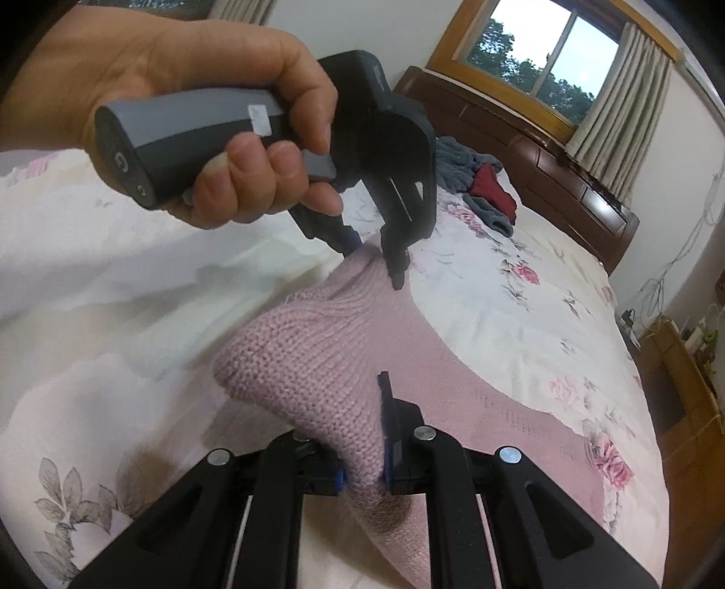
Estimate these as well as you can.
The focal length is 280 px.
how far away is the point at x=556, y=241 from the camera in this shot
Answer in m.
1.170
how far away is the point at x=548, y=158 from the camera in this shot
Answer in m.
1.256
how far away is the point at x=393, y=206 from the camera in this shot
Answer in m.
0.238
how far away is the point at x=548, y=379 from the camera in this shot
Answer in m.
0.421
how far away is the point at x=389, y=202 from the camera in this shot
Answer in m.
0.236
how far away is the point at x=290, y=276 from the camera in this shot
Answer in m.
0.348
